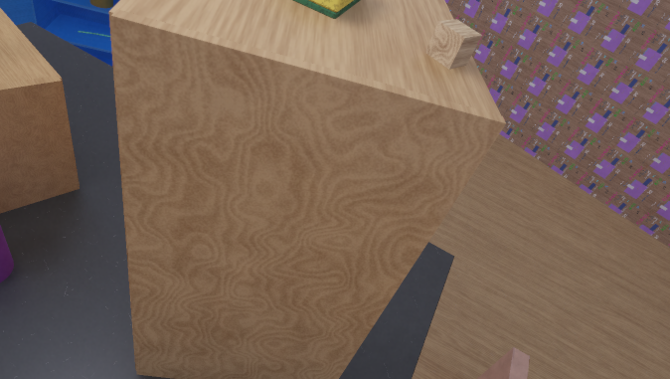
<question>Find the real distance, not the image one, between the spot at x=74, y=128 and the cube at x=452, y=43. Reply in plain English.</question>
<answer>Measured in 3D, the distance from the spot at x=74, y=128 to the cube at x=452, y=43 is 94.8 cm.</answer>
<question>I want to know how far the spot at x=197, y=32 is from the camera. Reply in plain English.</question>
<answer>The estimated depth of the spot at x=197, y=32 from the camera is 32.4 cm.</answer>
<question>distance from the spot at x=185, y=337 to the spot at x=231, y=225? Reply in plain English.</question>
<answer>Measured point to point, the spot at x=185, y=337 and the spot at x=231, y=225 are 24.9 cm apart.</answer>
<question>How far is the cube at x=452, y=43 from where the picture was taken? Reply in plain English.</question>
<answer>Relative to the camera, the cube at x=452, y=43 sits at a depth of 40.2 cm.</answer>
